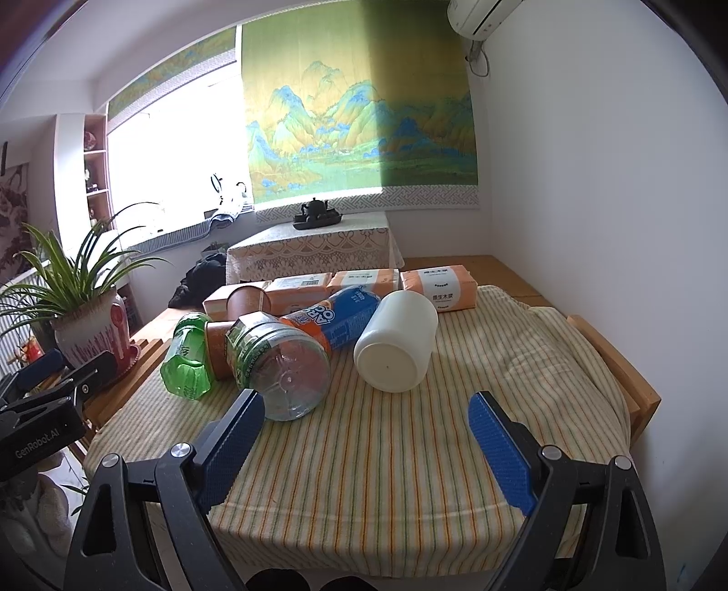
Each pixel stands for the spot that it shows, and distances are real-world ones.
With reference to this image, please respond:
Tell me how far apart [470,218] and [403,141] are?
0.658 metres

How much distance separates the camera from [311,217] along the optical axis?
4.201 ft

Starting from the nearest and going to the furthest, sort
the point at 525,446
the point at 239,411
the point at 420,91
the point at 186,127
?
the point at 525,446, the point at 239,411, the point at 420,91, the point at 186,127

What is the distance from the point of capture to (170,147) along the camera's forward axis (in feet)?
5.409

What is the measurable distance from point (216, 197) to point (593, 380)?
2856 millimetres

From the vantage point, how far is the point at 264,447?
0.220m

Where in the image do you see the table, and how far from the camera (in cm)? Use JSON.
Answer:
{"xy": [364, 478], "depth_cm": 19.0}

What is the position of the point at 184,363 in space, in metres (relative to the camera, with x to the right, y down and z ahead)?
(-0.198, 0.053, 0.257)

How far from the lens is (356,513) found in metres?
0.162

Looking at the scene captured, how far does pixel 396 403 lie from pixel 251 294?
0.267m

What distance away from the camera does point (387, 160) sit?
154.0 cm

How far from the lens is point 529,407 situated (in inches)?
8.73

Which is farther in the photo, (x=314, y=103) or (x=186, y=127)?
(x=186, y=127)

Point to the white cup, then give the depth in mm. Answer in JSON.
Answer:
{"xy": [396, 341], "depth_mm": 244}

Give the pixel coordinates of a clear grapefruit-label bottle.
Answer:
(278,364)

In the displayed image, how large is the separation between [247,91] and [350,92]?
711mm

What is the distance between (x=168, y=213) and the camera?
6.876 feet

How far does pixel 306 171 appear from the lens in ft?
5.202

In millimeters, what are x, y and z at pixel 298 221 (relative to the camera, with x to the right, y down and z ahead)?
(-328, -459, 1299)

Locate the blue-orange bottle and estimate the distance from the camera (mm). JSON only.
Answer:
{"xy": [337, 318], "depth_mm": 321}

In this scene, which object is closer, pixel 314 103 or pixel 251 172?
pixel 314 103
